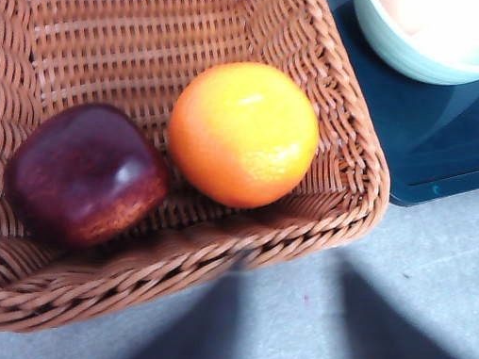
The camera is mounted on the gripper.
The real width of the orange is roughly 74 mm.
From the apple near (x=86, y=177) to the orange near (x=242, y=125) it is 70 mm.
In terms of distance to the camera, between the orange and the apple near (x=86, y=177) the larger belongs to the orange.
